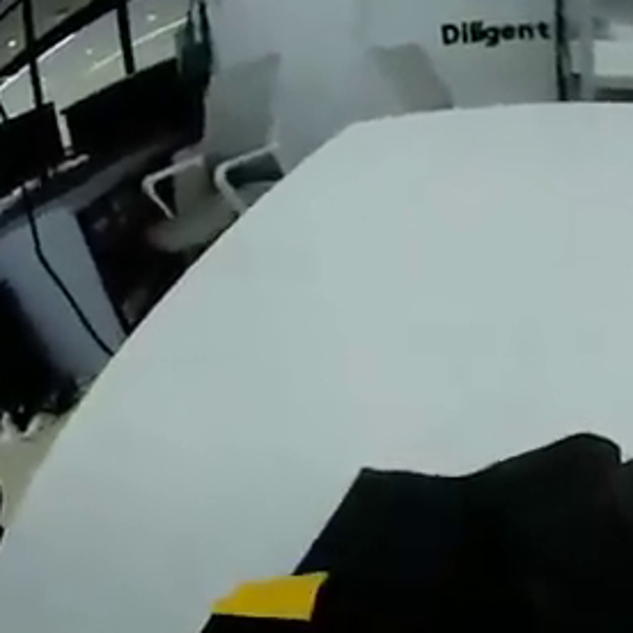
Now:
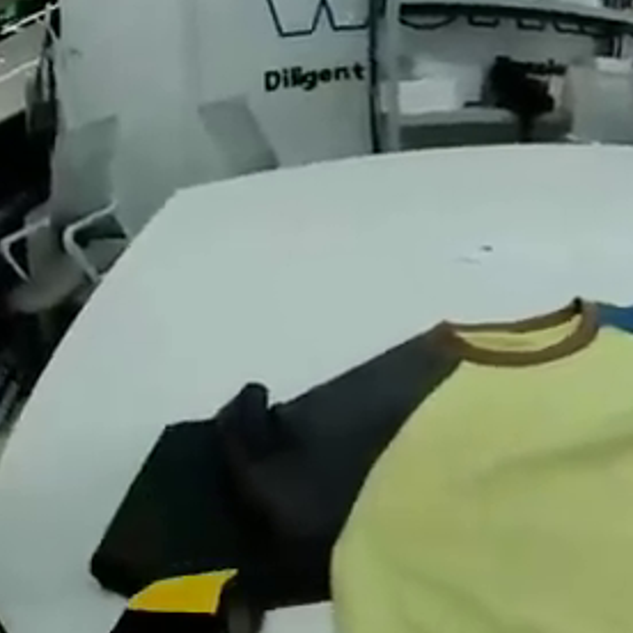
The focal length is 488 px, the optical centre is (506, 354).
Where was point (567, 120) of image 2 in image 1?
out of view
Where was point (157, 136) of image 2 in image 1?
[323, 82]
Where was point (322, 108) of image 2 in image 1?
[504, 66]
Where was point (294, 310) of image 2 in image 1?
[566, 273]
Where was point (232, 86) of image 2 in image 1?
[405, 35]
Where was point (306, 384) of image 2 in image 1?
[630, 416]
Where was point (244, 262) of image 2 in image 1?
[460, 198]
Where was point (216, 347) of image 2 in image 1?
[433, 319]
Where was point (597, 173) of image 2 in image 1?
out of view
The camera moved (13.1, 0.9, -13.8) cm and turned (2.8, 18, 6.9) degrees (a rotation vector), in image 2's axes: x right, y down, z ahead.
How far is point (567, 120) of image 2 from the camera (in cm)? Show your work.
Match in image 1: out of view, so can't triangulate
Depth ≈ 208.2 cm
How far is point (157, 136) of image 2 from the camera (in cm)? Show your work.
Match in image 1: (323, 82)
Lens distortion: too large to triangulate
Depth ≈ 169.9 cm
